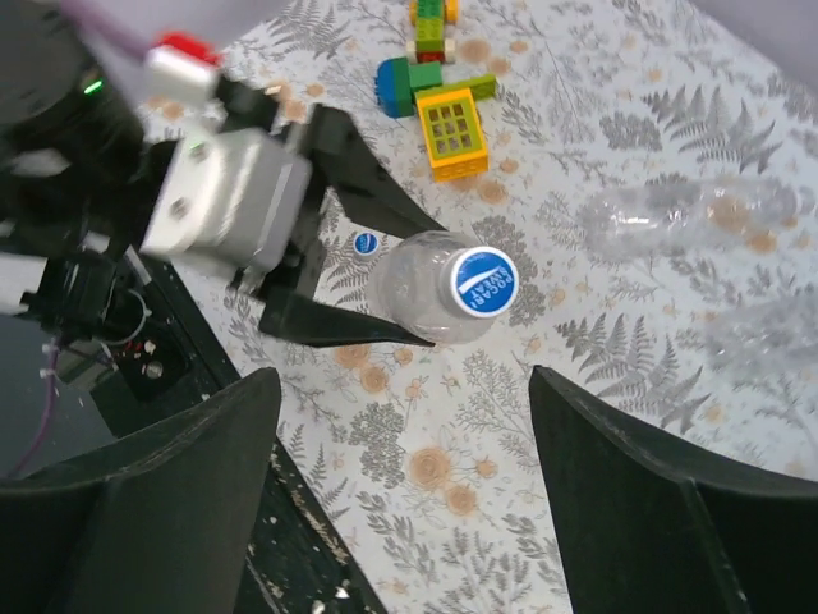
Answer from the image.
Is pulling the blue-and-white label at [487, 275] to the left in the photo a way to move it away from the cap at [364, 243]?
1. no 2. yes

1.

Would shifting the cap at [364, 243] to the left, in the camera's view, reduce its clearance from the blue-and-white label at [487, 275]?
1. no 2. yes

1.

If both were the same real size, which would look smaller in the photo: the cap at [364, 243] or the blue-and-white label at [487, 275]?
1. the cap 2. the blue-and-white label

1.

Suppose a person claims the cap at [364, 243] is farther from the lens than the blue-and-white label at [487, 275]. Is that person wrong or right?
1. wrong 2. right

2.

